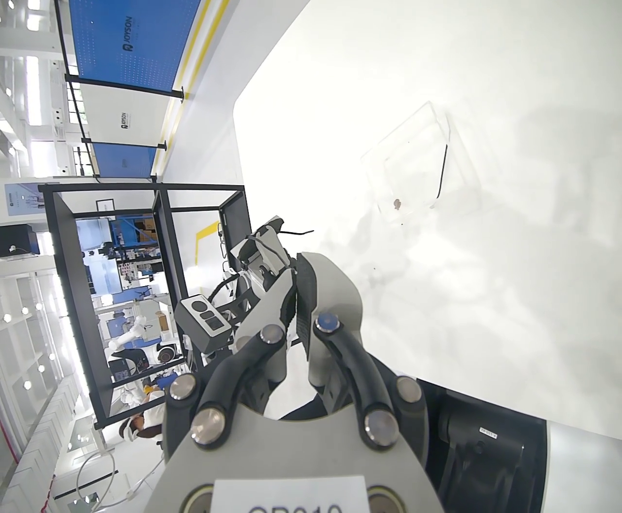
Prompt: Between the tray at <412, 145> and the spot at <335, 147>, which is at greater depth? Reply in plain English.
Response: Between the spot at <335, 147> and the tray at <412, 145>, the one that lies farther from the camera is the spot at <335, 147>.

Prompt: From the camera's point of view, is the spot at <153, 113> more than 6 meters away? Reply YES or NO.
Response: NO

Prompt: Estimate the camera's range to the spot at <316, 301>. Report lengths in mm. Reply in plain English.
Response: The camera is separated from the spot at <316, 301> by 94 millimeters.

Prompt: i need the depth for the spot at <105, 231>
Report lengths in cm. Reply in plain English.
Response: From the lens, the spot at <105, 231> is about 294.7 centimeters away.

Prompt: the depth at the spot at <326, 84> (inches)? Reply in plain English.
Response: Measured from the camera, the spot at <326, 84> is 14.3 inches away.

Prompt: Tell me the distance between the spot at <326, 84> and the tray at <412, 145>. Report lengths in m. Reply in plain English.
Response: The actual distance between the spot at <326, 84> and the tray at <412, 145> is close to 0.193 meters.

